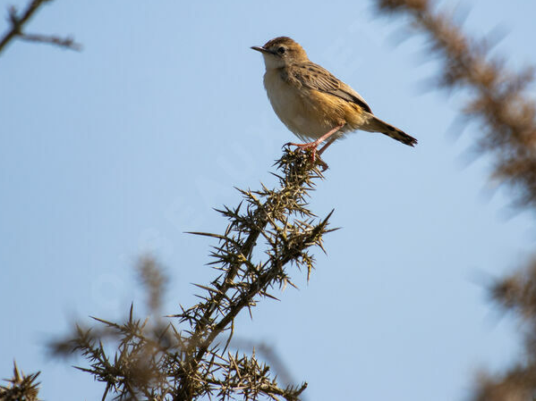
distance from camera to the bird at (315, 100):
0.503 m.
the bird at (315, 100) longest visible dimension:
0.102 m.
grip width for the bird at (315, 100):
0.045 m.
